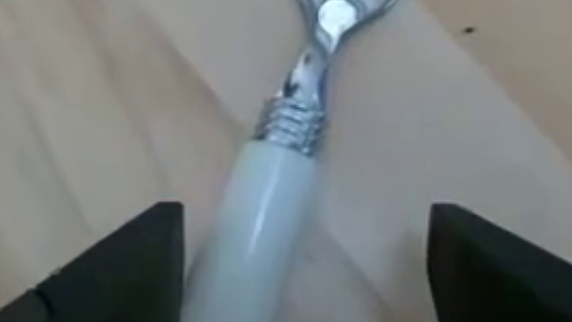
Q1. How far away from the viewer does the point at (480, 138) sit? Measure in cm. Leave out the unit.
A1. 12.8

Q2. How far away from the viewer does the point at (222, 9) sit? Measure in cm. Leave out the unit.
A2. 13.1

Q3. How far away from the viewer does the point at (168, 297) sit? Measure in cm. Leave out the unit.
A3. 9.3

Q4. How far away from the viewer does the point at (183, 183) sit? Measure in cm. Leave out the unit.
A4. 11.9

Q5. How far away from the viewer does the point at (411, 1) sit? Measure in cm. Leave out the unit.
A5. 13.6

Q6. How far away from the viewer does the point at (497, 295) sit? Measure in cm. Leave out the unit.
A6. 8.5

